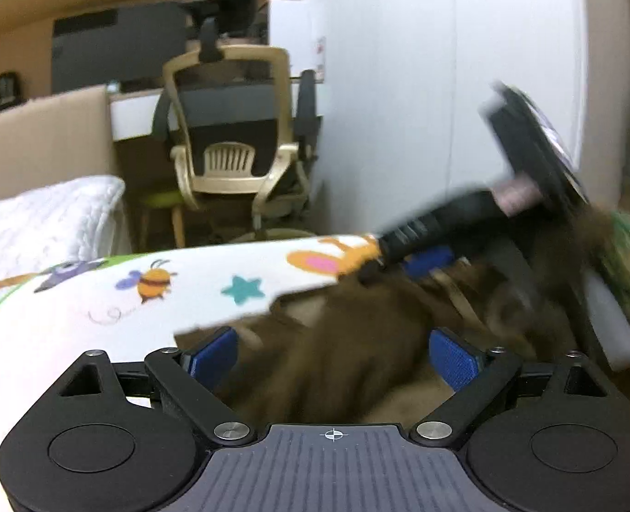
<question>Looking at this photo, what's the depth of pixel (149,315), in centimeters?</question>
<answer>31.5 cm</answer>
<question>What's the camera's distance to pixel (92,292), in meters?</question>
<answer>0.341 m</answer>
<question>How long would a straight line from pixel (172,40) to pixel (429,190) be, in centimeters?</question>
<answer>133.3 cm</answer>
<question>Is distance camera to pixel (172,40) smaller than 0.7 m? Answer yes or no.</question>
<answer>no</answer>
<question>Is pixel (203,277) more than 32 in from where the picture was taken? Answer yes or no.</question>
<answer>no</answer>
